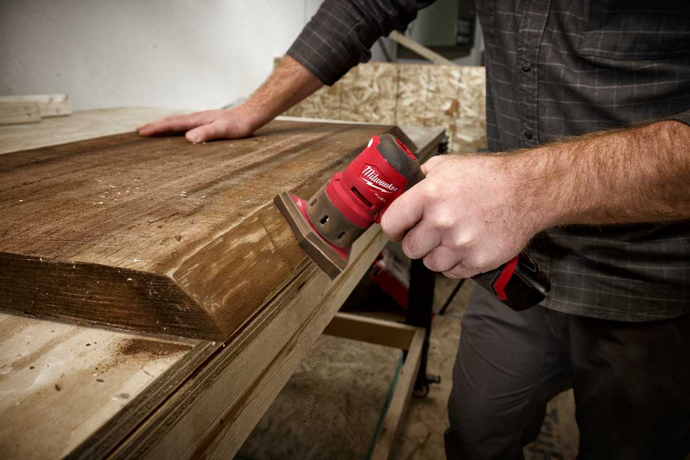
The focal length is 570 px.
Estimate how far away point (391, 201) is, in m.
0.617
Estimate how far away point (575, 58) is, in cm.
81.2
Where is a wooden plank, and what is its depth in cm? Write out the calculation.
Position in the image: (371, 330)
Edges: (328, 324), (413, 336)
Size in the image = √((413 - 328)² + (336 - 324)²) = 86 px
Physical size ≈ 19.8 cm
Distance from the camera = focal length × physical size / size in the image = 570 × 19.8 / 86 = 131.2 cm
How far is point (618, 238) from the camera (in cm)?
82.8
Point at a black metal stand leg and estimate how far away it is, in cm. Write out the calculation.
Position in the image: (421, 317)
Edges: (420, 259), (424, 396)
Size in the image = √((424 - 420)² + (396 - 259)²) = 137 px
Physical size ≈ 32.3 cm
Distance from the camera = focal length × physical size / size in the image = 570 × 32.3 / 137 = 134.4 cm
